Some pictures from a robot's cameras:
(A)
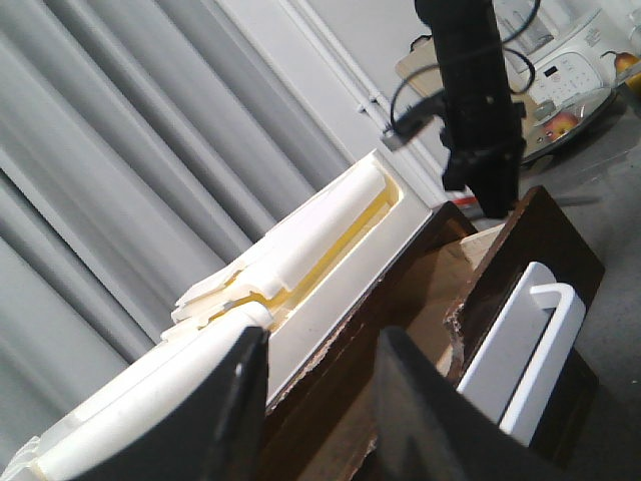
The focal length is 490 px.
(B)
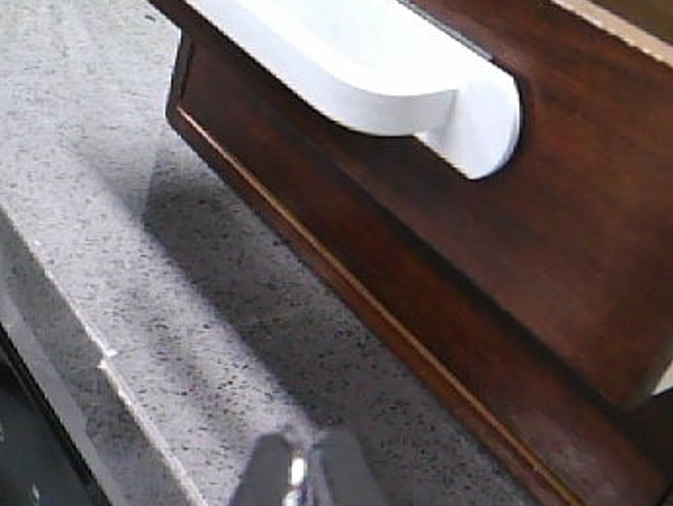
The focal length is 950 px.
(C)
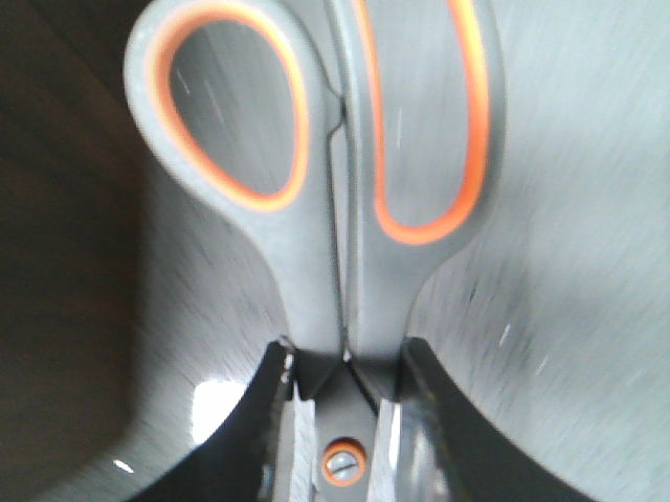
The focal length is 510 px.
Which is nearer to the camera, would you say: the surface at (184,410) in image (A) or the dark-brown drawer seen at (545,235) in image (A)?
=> surface at (184,410) in image (A)
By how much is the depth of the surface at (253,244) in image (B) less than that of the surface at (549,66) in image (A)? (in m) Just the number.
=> 0.704
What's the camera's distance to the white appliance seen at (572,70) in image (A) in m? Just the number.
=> 1.123
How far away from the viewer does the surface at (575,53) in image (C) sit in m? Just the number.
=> 0.307
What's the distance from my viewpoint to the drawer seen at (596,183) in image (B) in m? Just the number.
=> 0.231
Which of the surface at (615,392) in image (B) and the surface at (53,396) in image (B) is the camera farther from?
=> surface at (53,396) in image (B)
